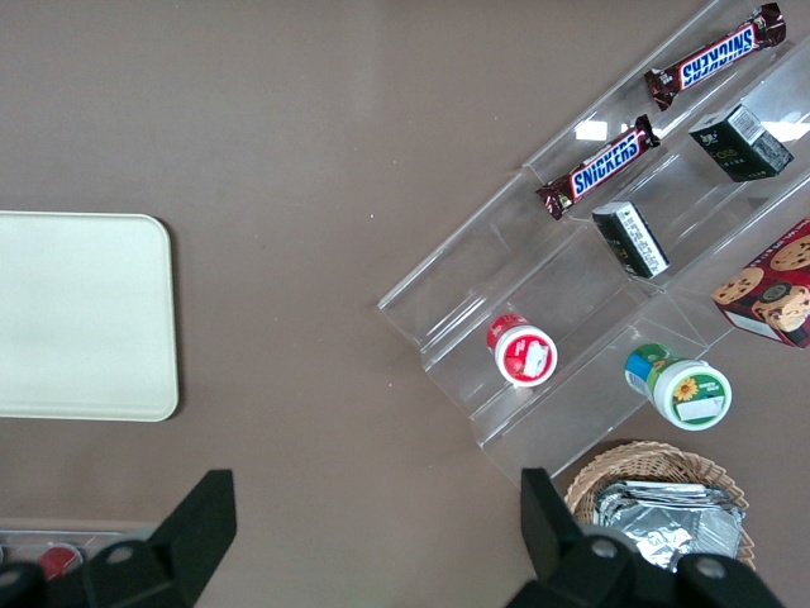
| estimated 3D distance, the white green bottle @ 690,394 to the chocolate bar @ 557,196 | 234 millimetres |
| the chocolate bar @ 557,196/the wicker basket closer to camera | The chocolate bar |
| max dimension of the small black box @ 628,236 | 76 millimetres |
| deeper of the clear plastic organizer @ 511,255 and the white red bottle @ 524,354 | The clear plastic organizer |
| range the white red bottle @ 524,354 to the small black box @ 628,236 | 141 millimetres |
